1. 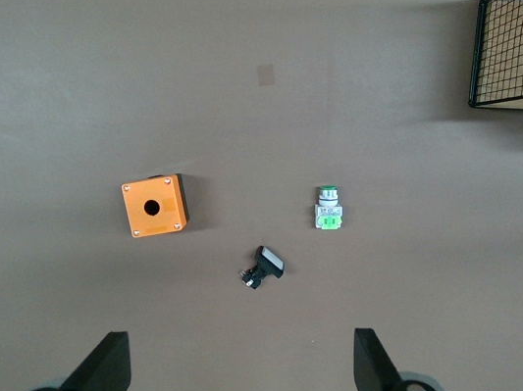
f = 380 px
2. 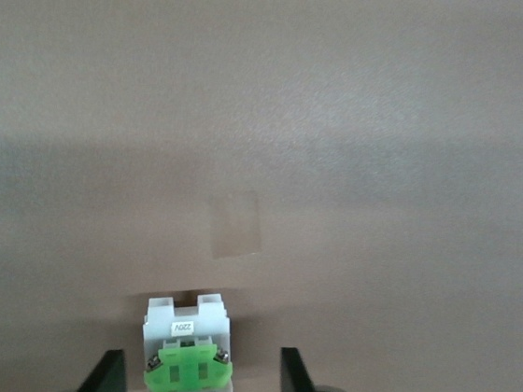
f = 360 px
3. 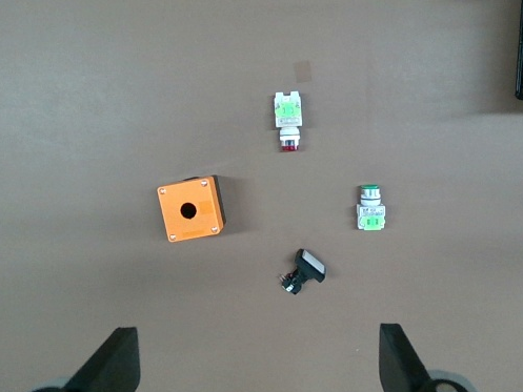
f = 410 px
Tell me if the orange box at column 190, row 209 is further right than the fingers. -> no
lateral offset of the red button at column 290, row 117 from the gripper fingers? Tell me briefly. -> About 1.3 centimetres to the right.
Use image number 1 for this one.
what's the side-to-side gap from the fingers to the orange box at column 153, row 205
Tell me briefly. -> Looks like 15.1 centimetres to the left.
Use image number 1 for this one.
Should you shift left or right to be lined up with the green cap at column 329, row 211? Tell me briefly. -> Right, judging by the image.
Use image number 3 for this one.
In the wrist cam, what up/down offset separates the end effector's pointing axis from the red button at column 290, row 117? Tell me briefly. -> The red button at column 290, row 117 is 11.4 centimetres up.
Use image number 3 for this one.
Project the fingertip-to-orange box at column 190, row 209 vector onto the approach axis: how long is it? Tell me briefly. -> Approximately 39.1 centimetres.
